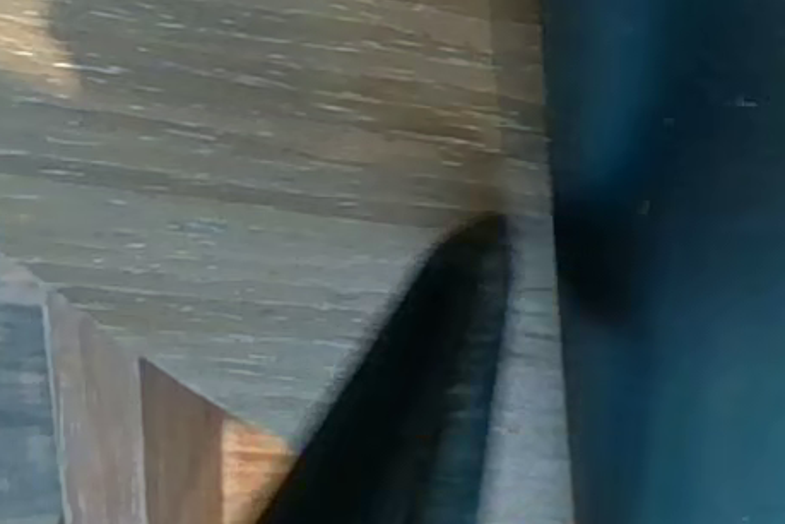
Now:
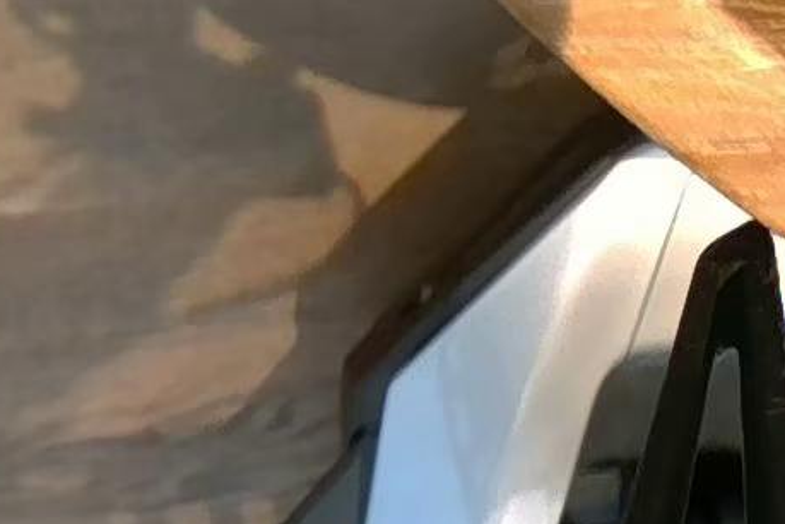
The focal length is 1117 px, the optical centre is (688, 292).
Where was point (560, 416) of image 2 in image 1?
hidden
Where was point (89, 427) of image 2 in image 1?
[7, 293]
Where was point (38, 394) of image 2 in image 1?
out of view
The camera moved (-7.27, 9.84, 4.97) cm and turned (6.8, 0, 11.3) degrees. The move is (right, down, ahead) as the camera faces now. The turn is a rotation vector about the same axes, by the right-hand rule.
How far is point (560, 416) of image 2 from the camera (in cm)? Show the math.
Match in image 1: hidden, so can't triangulate
Estimated depth ~ 49.0 cm
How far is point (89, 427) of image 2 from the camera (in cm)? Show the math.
Match in image 1: (7, 293)
Lens distortion: small
Corrected for the turn = (7, 293) rotated by (-6.8, 0, -11.3) degrees = (24, 561)
Parallax in y = 561 - 427 = 134 px
Pixels from centre = 561 - 292 = 269 px
Depth = (focal length * move down - pixels from centre * move ahead) / parallax = (1117 * 9.84 - 269 * 4.97) / 134 = (10991.28 - 1336.93) / 134 = 9654.35 / 134 = 72.0 cm
